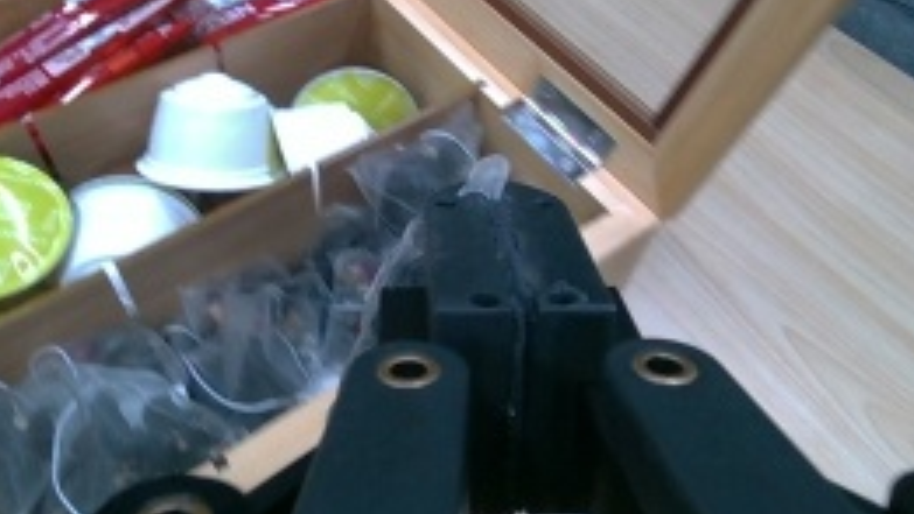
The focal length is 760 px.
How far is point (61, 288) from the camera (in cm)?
21.6
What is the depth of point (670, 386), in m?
0.068
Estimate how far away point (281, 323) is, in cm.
23.6
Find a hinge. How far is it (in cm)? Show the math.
Location: (562, 131)
Opposite edges: (525, 99), (597, 166)
Size in the image = √((597 - 525)² + (166 - 99)²) = 98 px
True size ≈ 3.6 cm
Distance = focal length × true size / size in the image = 760 × 3.6 / 98 = 27.9 cm
